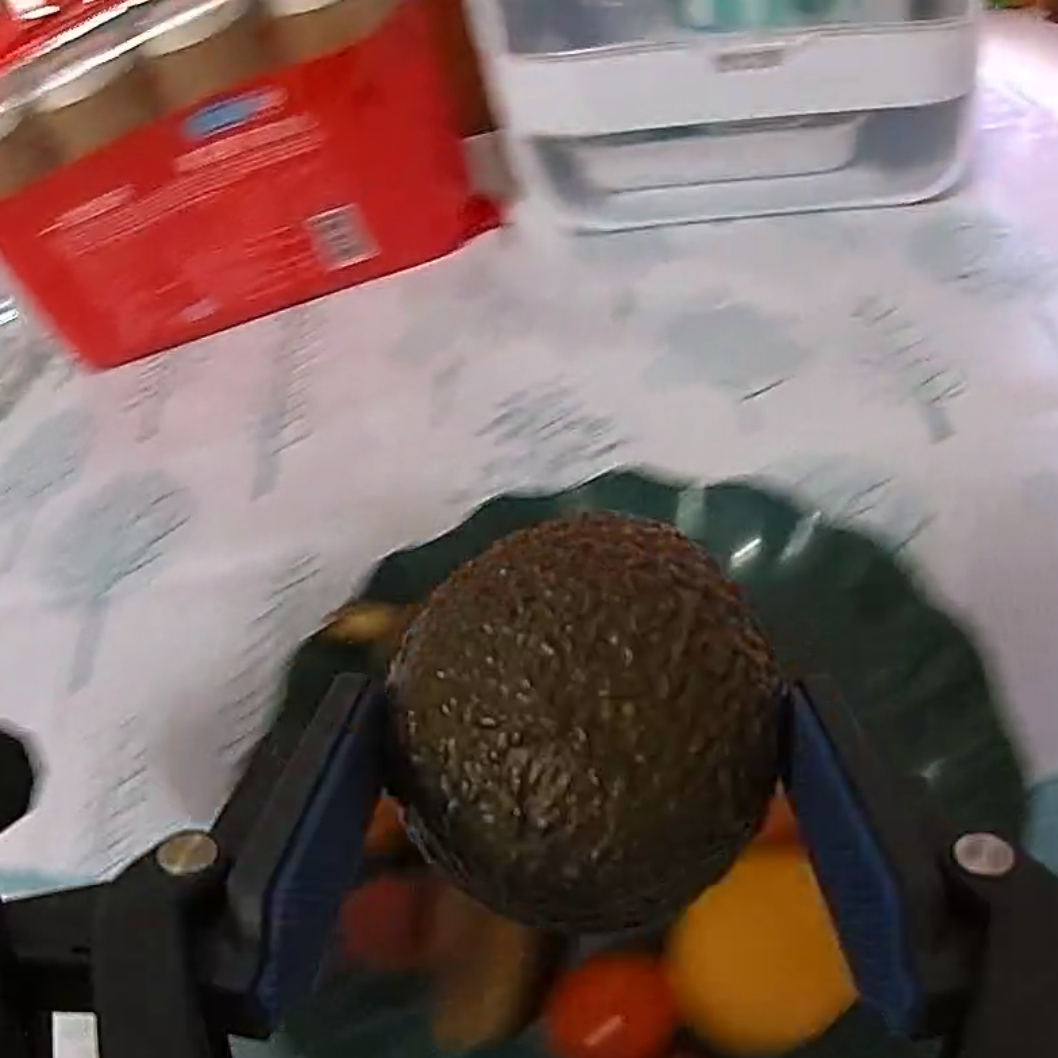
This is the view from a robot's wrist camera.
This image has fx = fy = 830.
Is the dark avocado more than 10 cm wide, edge to edge? Answer: No.
Identify the one closer to the camera: the dark avocado or the small yellow citrus near column 756, row 962. Tell me briefly. Answer: The dark avocado.
